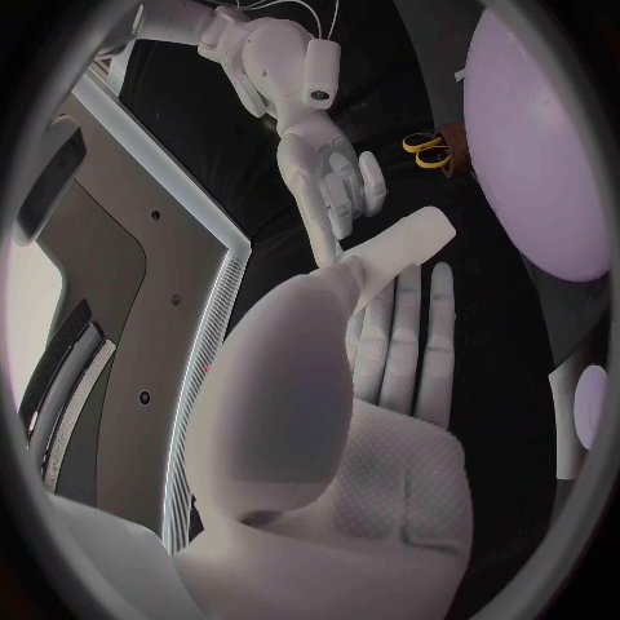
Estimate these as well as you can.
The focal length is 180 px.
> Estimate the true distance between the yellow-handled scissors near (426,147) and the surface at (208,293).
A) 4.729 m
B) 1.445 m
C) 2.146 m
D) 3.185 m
B) 1.445 m
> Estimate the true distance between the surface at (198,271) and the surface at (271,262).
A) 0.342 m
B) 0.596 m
B) 0.596 m
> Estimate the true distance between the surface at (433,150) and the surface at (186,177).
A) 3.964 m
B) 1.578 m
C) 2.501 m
B) 1.578 m
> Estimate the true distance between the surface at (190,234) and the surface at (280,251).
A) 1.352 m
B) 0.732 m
B) 0.732 m
